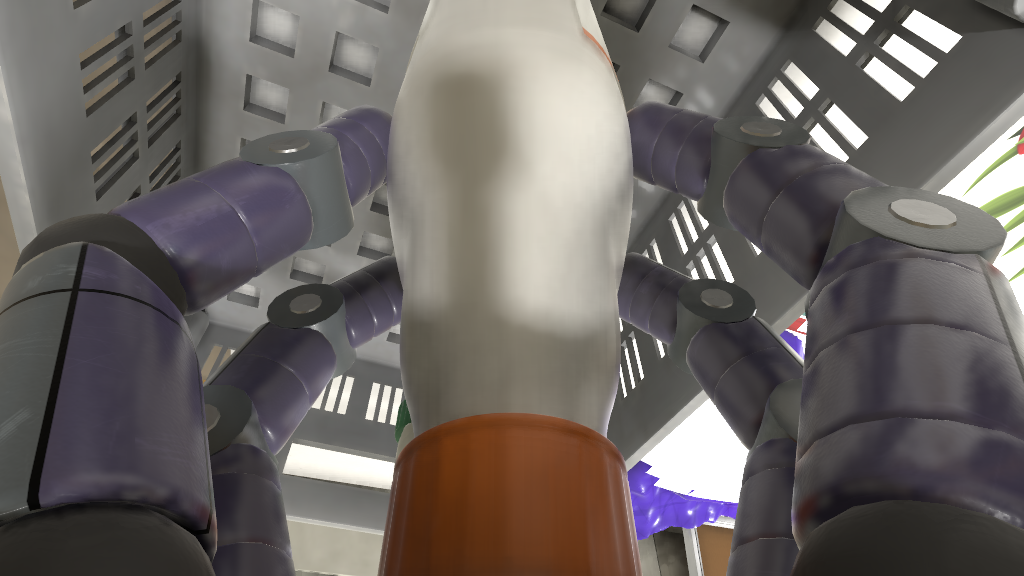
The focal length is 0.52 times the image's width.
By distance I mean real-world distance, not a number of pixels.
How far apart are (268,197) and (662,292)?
0.323 feet

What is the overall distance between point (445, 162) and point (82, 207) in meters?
0.240

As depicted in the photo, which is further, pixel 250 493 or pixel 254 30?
pixel 254 30

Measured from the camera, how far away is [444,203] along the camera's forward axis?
100 mm

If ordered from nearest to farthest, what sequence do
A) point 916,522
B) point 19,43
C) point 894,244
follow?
point 916,522
point 894,244
point 19,43

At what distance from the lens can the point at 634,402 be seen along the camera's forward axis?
0.363m

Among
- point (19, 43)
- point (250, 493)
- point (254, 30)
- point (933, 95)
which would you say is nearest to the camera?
point (250, 493)

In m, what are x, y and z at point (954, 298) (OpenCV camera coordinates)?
(0.052, 0.001, 0.064)

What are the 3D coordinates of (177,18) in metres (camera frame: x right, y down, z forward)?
(-0.181, -0.146, 0.296)

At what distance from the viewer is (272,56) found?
1.090 feet

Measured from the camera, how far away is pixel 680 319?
14.1 cm

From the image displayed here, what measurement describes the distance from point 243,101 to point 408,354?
323 mm

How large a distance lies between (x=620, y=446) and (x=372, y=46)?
0.303 m

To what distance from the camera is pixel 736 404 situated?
0.393 feet

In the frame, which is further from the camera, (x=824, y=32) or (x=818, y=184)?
(x=824, y=32)

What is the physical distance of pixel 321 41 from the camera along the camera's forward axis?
32.6cm

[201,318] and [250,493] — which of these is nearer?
[250,493]

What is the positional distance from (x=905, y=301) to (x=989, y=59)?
20.8 centimetres

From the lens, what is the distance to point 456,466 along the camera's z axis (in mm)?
76

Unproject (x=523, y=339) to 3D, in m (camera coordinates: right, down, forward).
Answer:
(0.002, 0.009, 0.091)

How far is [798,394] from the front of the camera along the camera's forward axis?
112mm

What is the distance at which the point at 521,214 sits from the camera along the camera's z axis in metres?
0.097

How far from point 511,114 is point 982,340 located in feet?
0.253
